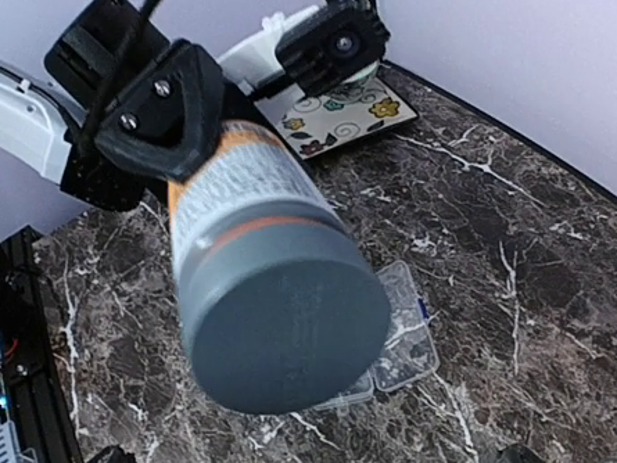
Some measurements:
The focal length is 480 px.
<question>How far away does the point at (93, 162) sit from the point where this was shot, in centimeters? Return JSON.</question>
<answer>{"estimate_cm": 31.1}</answer>
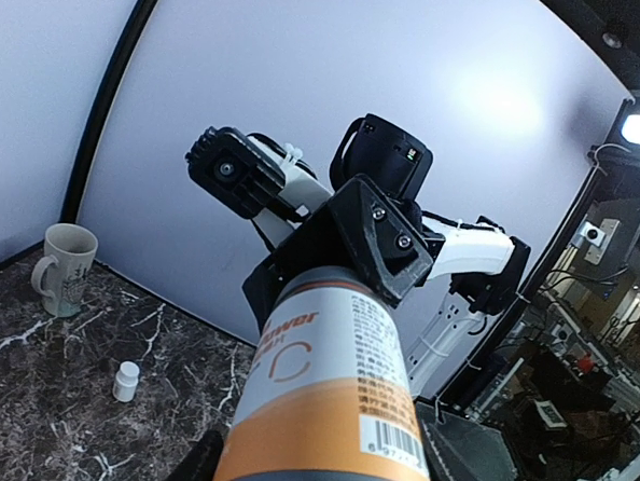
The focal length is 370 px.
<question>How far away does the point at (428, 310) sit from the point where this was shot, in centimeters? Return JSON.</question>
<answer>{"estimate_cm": 79.8}</answer>
